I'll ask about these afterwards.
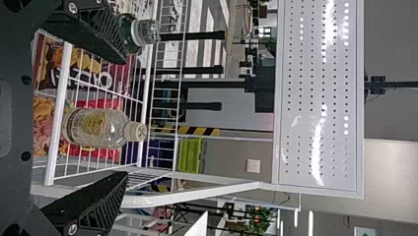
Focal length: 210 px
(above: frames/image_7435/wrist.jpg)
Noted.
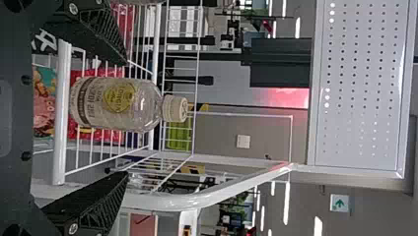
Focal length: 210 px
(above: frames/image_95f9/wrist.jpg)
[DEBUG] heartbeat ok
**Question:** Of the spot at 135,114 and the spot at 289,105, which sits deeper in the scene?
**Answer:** spot at 289,105

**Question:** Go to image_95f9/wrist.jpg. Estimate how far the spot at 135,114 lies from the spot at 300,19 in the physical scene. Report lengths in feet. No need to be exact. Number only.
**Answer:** 21

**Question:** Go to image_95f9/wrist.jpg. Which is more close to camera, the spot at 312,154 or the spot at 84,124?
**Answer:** spot at 84,124

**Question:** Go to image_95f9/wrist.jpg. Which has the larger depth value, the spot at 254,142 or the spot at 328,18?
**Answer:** spot at 254,142

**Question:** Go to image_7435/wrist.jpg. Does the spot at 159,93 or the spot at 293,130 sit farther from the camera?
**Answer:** spot at 159,93

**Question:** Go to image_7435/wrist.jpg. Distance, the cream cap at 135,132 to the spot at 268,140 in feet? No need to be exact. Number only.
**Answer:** 6

